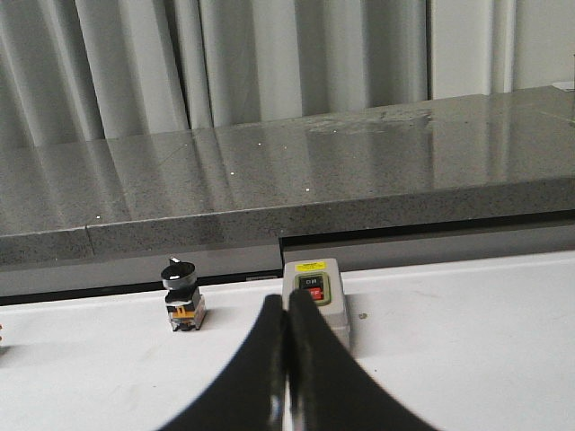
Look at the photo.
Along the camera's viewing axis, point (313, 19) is 106.4 cm out.
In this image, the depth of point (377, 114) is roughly 100.9 cm.
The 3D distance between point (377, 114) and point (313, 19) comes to 28.4 cm.
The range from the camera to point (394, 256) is 53.5 cm.
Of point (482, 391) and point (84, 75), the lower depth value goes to point (482, 391).
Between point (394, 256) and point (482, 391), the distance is 20.7 cm.
